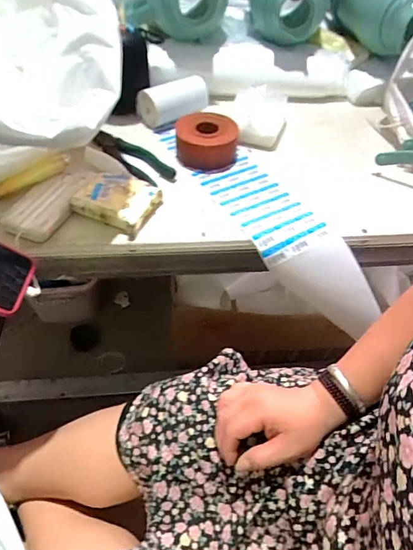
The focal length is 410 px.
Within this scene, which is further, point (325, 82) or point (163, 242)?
point (325, 82)

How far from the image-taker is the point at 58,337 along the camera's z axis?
1126 millimetres

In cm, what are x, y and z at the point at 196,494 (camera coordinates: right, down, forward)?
(-1.1, 25.7, 47.4)

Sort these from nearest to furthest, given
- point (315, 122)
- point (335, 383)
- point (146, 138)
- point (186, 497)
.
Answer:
1. point (335, 383)
2. point (186, 497)
3. point (146, 138)
4. point (315, 122)

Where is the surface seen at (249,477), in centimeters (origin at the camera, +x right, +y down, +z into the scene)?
(4.7, 22.1, 44.3)

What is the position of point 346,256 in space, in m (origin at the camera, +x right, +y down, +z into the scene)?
(0.190, -0.025, 0.547)

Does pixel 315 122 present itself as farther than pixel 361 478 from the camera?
Yes

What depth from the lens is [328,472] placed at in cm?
41.0

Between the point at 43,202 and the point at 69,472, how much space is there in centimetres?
38.0

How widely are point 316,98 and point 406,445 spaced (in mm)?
733

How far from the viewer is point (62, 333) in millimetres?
1140

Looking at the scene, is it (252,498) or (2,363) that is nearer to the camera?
(252,498)

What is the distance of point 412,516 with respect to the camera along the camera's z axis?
0.217 metres

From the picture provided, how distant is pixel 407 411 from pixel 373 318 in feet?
1.195

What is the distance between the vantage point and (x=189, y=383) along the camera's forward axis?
0.497 metres

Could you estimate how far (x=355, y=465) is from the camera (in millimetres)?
394

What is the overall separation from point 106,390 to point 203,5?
93.8cm

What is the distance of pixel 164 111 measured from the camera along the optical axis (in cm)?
71.7

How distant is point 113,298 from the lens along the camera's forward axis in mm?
1200

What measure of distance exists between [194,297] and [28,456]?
1.235 ft

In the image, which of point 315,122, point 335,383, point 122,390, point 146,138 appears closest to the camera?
point 335,383

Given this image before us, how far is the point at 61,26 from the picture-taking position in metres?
0.497

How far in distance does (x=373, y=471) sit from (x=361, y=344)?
124 mm
